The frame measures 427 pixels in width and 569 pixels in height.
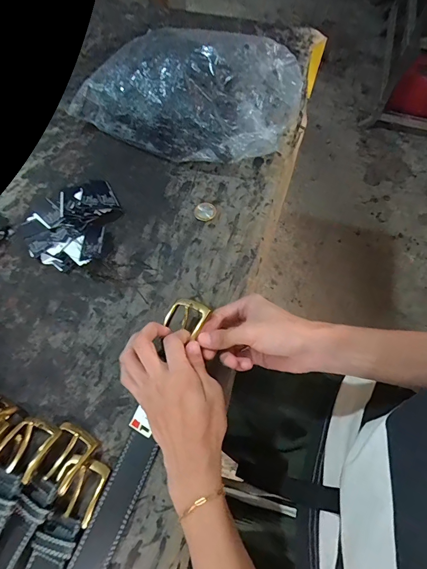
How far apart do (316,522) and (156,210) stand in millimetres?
417

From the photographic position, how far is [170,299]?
0.419 meters

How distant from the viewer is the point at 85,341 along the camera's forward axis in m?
0.400

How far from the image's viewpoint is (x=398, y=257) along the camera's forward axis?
135.1 centimetres

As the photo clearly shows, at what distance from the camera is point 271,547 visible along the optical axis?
0.408 metres

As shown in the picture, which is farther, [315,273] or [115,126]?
[315,273]

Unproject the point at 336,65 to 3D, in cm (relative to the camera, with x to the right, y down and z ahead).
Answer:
(54.0, -96.1, 149.8)

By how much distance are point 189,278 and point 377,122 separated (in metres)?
1.521

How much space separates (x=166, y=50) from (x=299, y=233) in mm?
998

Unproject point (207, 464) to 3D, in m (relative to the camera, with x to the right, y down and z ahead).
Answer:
(-0.005, 0.160, 0.304)

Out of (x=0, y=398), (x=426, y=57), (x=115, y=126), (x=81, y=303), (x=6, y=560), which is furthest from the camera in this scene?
(x=426, y=57)

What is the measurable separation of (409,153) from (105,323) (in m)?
1.611

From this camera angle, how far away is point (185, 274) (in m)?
0.433

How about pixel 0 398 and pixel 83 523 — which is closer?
pixel 83 523

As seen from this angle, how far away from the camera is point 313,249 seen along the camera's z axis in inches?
52.22

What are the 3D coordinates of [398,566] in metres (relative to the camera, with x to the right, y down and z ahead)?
(0.159, 0.243, 0.294)

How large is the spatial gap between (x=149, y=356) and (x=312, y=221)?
118.6 centimetres

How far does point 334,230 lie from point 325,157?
1.158ft

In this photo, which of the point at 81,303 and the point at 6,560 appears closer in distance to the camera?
the point at 6,560

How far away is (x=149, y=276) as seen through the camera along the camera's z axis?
1.420 feet

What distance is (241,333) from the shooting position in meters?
0.342

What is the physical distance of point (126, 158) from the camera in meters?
0.508

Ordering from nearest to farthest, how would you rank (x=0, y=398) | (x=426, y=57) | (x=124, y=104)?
1. (x=0, y=398)
2. (x=124, y=104)
3. (x=426, y=57)
